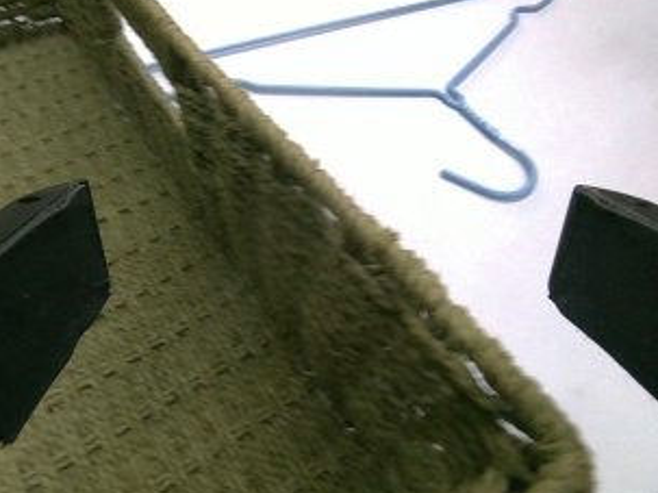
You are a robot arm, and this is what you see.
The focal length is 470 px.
- Camera-to-spot at (263, 31) range? Report lengths in centimetres. A rough figure will do.
- 36 cm
- Can you tell how far the basket wall located at (363, 229) is from the camera? Report lengths in centimetres. A rough figure will do.
- 10 cm
- Out of the spot at (53, 166) and the spot at (378, 248), which one is the farther away?
- the spot at (53, 166)
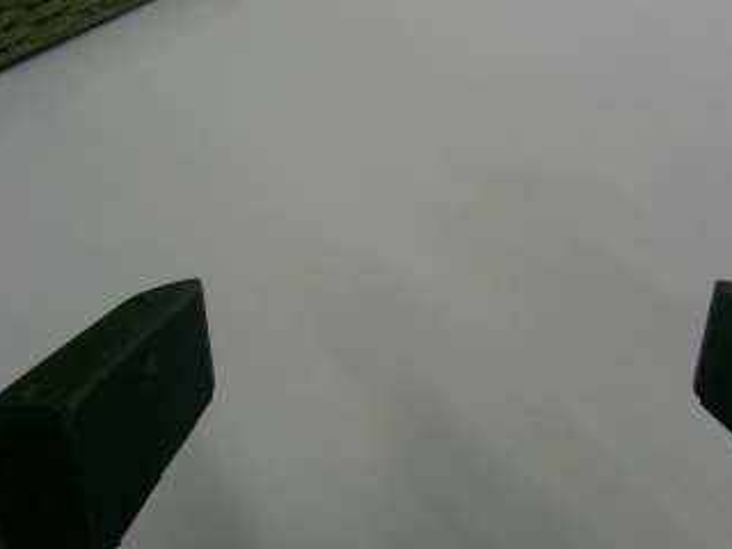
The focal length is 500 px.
- Camera-to-spot at (369, 385) range? Report lengths in centimetres. A rough figure will do.
- 19 cm
- Can you tell how far the basket located at (12, 28) is from the camera? Report lengths in centimetres. A rough figure will do.
- 33 cm
- Out of the spot at (261, 115) and the spot at (488, 273), which one is the farther away?
- the spot at (261, 115)
